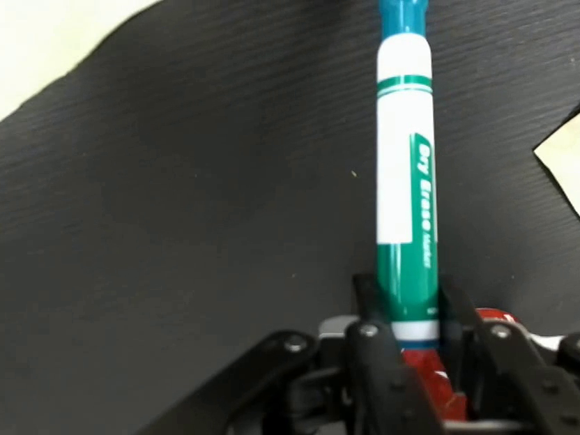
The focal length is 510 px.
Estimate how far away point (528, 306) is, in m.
0.300
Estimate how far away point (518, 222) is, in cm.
26.5
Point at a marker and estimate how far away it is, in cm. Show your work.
Position in the image: (406, 159)
Edge pixels: (377, 174), (434, 174)
Size in pixels = 434 - 377 = 57 px
True size ~ 1.7 cm
Depth = focal length * true size / size in pixels = 510 * 1.7 / 57 = 15.2 cm
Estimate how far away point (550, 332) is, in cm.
31.6
